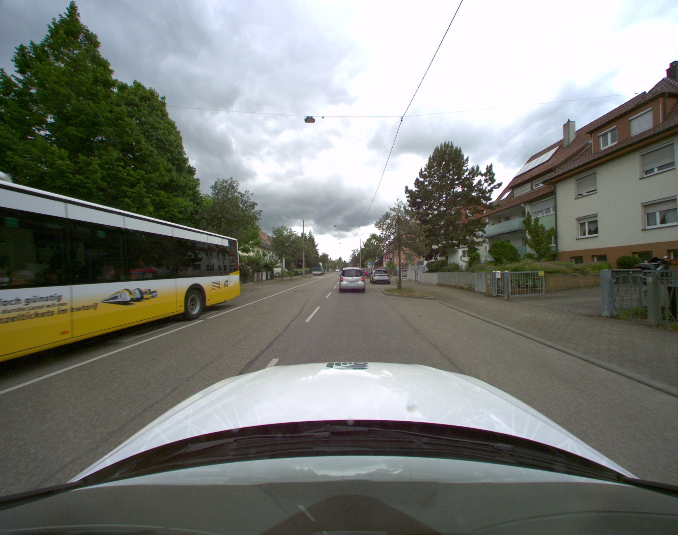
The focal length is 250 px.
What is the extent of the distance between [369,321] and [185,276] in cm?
613

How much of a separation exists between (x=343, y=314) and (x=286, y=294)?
8.31m

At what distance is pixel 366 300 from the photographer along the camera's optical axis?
39.4ft

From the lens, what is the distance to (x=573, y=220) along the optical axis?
18.5 meters

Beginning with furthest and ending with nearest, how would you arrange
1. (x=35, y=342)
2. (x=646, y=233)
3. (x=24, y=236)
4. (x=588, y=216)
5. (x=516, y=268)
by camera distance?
1. (x=588, y=216)
2. (x=646, y=233)
3. (x=516, y=268)
4. (x=24, y=236)
5. (x=35, y=342)

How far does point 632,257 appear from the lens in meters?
13.2

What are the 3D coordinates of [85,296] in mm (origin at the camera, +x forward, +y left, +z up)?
(4658, 4734, -544)

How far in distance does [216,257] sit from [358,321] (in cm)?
620

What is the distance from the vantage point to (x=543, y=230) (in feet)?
64.3

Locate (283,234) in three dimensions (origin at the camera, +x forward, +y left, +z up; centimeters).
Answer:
(3116, 738, 386)

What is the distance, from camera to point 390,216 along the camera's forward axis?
15773mm

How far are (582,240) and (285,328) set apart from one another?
21699 millimetres

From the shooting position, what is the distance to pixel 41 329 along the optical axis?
13.0ft

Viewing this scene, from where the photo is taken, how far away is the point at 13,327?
3.62 metres

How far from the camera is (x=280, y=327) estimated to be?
6.71 meters

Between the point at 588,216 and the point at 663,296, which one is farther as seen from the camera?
the point at 588,216

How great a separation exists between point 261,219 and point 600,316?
51.8 ft

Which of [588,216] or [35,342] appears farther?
[588,216]

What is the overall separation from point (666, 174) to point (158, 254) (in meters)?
24.1

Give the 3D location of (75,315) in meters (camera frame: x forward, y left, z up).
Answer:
(4.46, 4.71, -0.86)

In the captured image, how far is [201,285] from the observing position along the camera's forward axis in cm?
819

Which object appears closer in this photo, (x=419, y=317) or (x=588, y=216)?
(x=419, y=317)

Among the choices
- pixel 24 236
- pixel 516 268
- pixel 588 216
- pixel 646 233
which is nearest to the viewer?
pixel 24 236
